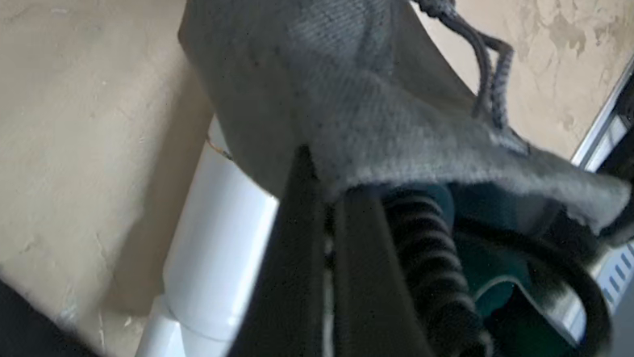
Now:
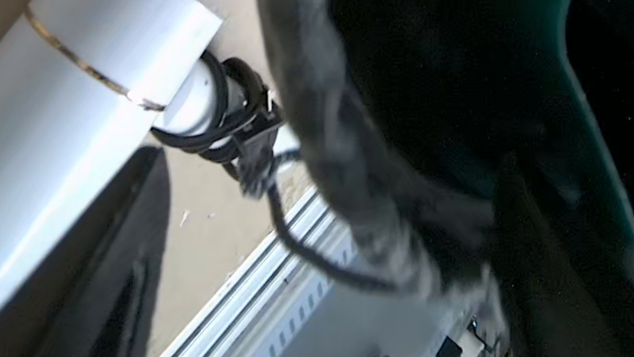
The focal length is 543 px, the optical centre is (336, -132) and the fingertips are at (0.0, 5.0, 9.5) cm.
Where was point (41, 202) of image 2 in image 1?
[241, 258]
